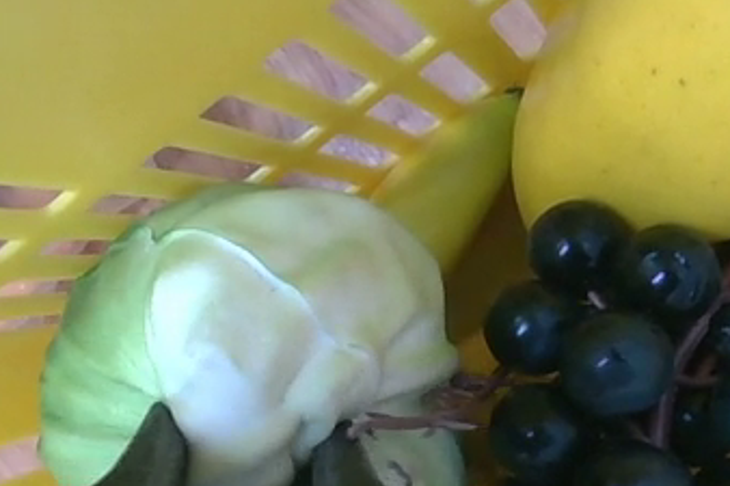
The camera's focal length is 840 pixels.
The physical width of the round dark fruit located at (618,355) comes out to 1.8 centimetres.
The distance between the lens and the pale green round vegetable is 13.2 centimetres.
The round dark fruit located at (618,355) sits 14.3 centimetres from the camera.
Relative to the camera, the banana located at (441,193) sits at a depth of 21.0 centimetres.
